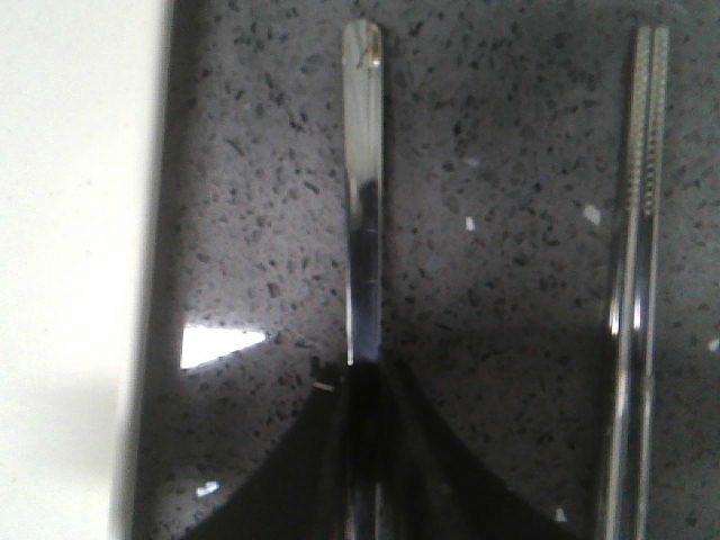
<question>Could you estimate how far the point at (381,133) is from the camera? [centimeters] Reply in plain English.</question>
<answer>Looks like 12.2cm.</answer>
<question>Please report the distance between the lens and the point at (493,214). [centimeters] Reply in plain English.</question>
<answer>About 12.4cm from the camera.</answer>
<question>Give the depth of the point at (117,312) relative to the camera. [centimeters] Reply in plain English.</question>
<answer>It's roughly 12.2cm from the lens.</answer>
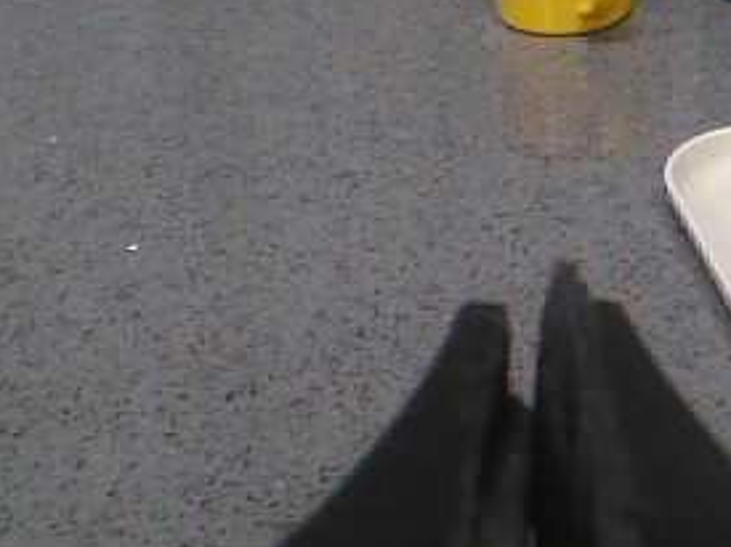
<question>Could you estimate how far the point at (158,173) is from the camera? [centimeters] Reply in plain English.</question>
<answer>Looks like 53.7cm.</answer>
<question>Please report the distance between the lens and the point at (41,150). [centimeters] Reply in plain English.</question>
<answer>About 56.9cm from the camera.</answer>
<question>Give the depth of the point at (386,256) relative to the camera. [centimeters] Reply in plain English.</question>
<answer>It's roughly 46.4cm from the lens.</answer>
